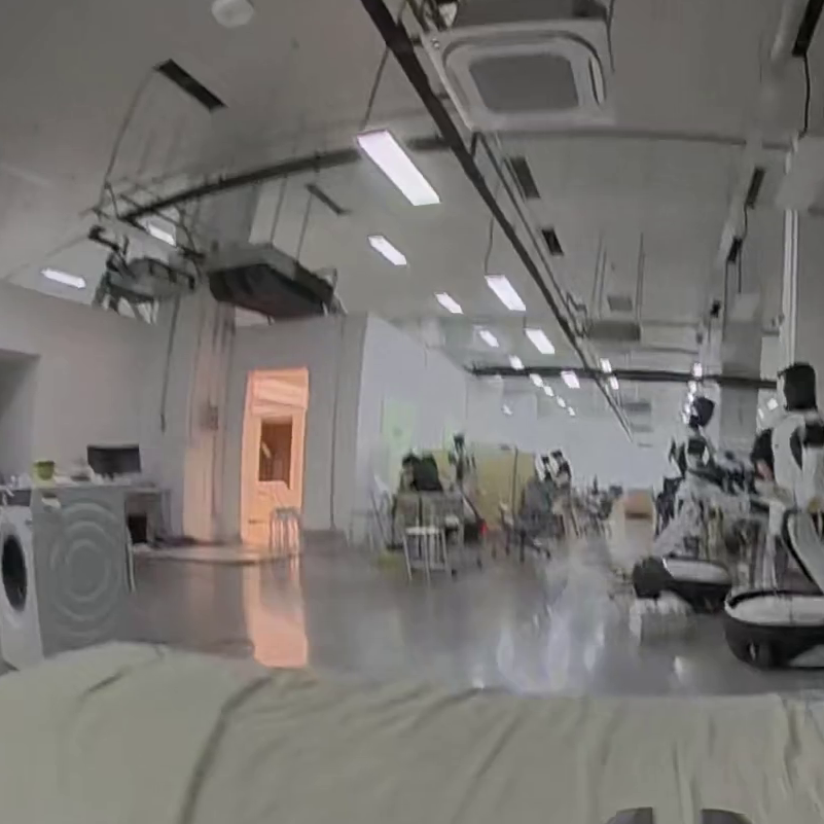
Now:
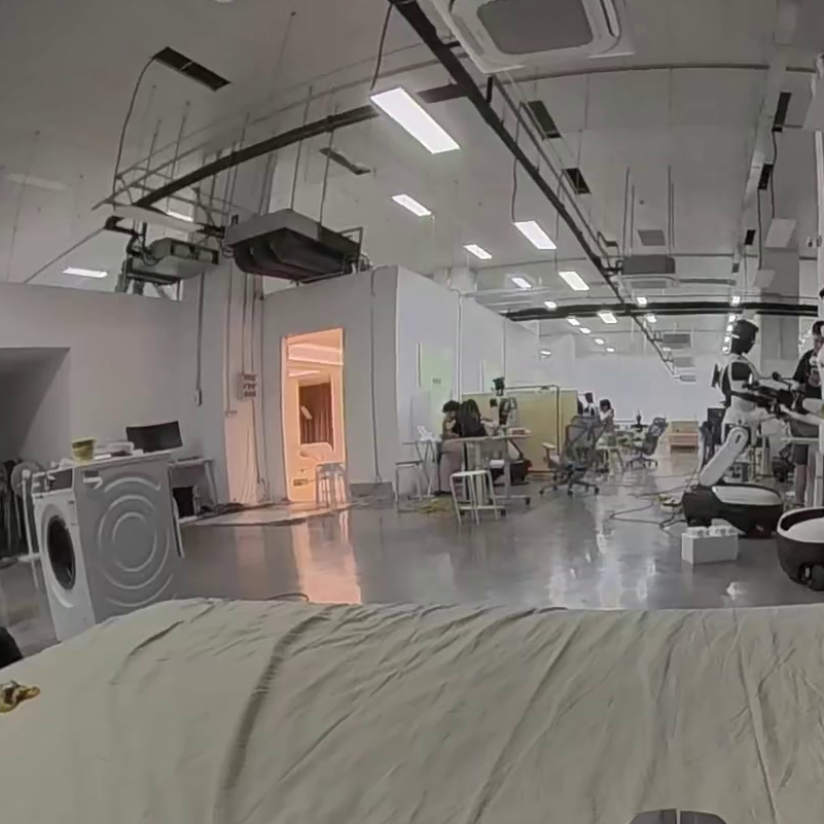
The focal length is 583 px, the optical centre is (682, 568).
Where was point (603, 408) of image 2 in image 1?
[560, 471]
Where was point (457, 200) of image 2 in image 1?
[432, 250]
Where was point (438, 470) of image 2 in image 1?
[392, 524]
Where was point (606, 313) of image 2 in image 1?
[569, 375]
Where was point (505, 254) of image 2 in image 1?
[475, 309]
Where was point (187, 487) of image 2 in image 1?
[142, 514]
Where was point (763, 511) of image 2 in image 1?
[712, 588]
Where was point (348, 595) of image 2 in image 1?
[295, 647]
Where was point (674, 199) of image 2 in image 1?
[644, 267]
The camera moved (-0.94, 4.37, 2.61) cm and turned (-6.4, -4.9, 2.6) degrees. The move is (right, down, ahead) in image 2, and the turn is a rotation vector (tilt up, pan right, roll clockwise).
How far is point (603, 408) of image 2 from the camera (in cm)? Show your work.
In image 1: (560, 471)
Lens distortion: small
With the camera's turn undone = (560, 471) rotated by (6.4, 4.9, -2.6) degrees = (603, 409)
Parallax in y = 409 - 408 = 1 px, too small to triangulate
Depth ≈ 697.9 cm
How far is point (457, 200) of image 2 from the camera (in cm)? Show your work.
In image 1: (432, 250)
Lens distortion: too large to triangulate
Depth ≈ 637.2 cm
